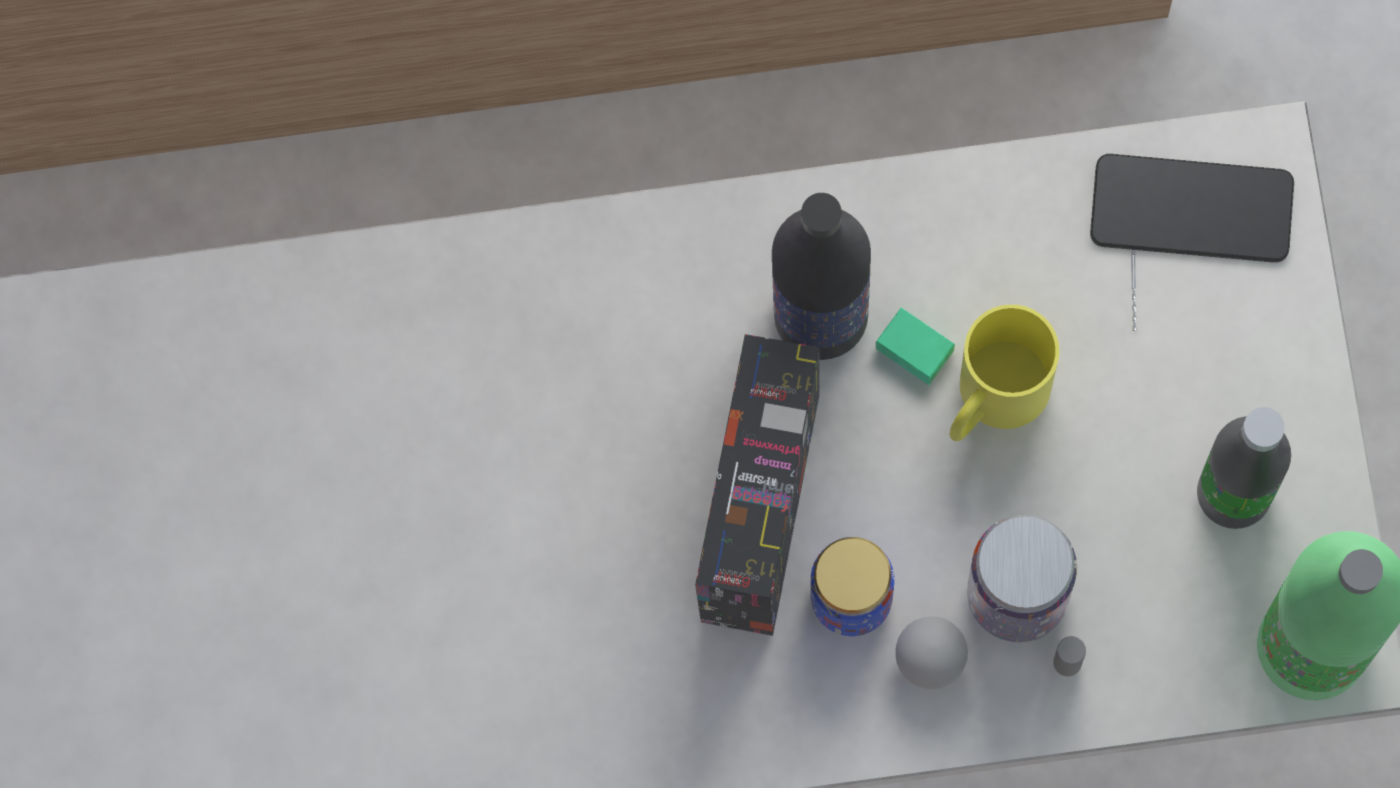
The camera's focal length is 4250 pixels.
### What's the grasp width for the ball? I need it in feet.
0.2 feet

### Checking: how far is the bottle at (821, 277) from my camera right now? I need it in feet.
10.5 feet

### Quick one: is the jar at (1021, 578) under 0.5 feet wide?
yes

